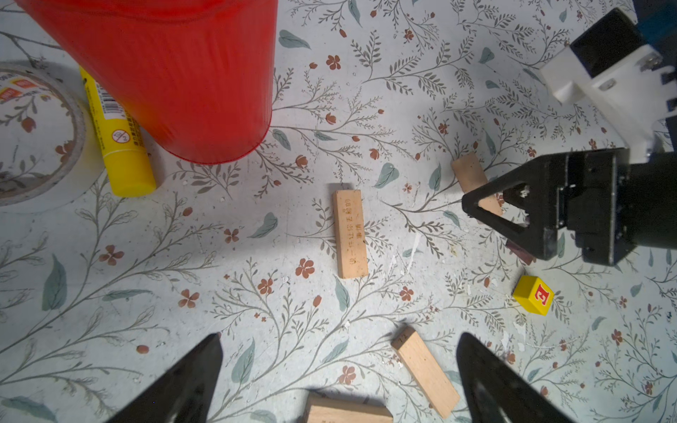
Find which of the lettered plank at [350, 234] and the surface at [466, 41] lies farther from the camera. It would be the surface at [466, 41].
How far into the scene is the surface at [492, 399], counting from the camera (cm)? It's 7.4 centimeters away.
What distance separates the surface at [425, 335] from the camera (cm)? It's 23.9 centimeters away.
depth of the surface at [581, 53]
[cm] The surface at [581, 53] sits about 16.4 centimeters away.
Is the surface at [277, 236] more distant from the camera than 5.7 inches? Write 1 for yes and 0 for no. 1
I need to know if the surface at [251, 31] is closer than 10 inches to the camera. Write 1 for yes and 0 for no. 1
